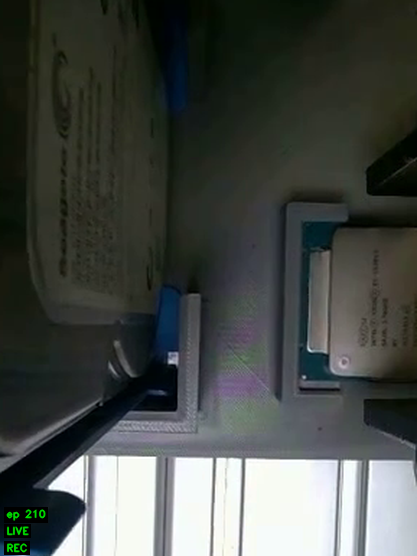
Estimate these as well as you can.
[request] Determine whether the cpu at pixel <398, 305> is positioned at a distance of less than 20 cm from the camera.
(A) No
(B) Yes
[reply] B
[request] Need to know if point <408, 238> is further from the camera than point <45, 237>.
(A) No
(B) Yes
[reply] B
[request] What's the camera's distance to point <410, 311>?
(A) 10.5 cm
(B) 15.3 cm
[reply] B
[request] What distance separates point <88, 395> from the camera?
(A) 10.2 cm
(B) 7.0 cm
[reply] B
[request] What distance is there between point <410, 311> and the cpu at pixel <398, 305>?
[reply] 0.4 cm.
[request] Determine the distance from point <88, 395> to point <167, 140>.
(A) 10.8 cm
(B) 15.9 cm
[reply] A
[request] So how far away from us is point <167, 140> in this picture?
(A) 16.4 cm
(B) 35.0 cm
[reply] A
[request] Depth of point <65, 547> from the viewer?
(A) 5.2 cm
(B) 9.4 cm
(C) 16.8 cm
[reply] C
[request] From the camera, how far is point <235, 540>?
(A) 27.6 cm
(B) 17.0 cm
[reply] B
